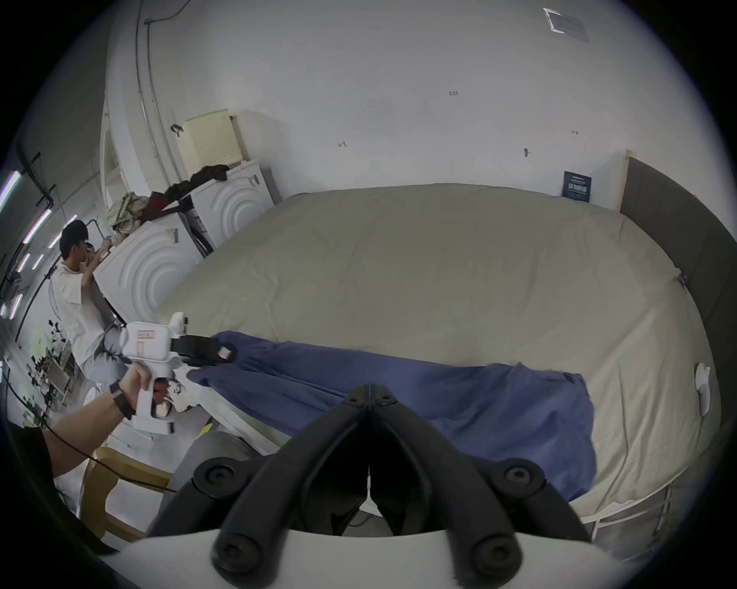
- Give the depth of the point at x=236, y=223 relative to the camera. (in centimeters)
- In this image, the depth of the point at x=236, y=223 is roughly 113.7 cm.
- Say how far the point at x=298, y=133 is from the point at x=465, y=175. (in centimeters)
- Going straight from the point at x=298, y=133 to the point at x=465, y=175 covers 102.8 cm.
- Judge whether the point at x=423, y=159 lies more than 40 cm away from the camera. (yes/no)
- Yes.
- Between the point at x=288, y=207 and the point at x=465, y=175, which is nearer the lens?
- Of the point at x=465, y=175 and the point at x=288, y=207, the one in front from the camera's view is the point at x=465, y=175.
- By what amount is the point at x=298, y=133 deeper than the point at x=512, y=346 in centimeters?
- Measured from the camera, the point at x=298, y=133 sits behind the point at x=512, y=346 by 77.8 cm.
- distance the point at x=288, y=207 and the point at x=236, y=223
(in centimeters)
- The distance from the point at x=288, y=207 to the point at x=236, y=223 is 37.2 cm.
